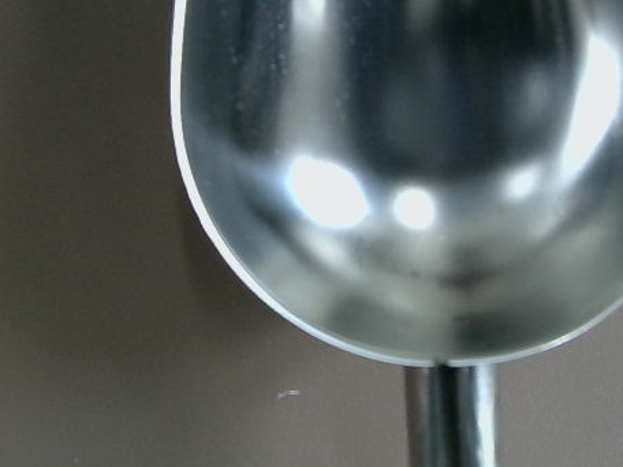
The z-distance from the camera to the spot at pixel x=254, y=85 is 13.4cm.
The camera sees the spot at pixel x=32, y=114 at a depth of 14.9cm.
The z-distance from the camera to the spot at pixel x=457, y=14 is 13.4cm.
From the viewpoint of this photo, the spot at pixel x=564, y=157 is 13.9cm away.
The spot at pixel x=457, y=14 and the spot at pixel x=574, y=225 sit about 5.4cm from each other.
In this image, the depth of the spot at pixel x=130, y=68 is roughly 14.7cm.
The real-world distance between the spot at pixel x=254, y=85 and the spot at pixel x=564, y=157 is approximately 7.1cm.
